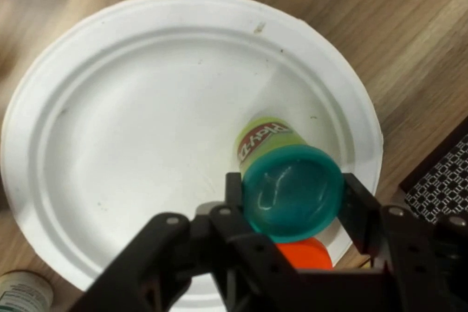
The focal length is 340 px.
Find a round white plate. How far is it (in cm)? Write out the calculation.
Position in the image: (141, 93)
Edge pixels: (3, 179), (347, 63)
Span in pixels = √((347 - 3)² + (179 - 63)²) = 363 px
Real span ≈ 19.6 cm
Depth = focal length × real span / span in pixels = 340 × 19.6 / 363 = 18.4 cm
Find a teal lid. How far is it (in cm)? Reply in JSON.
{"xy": [294, 185], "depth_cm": 15.9}
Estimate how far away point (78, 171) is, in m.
0.206
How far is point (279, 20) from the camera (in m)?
0.166
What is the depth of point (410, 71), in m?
0.201
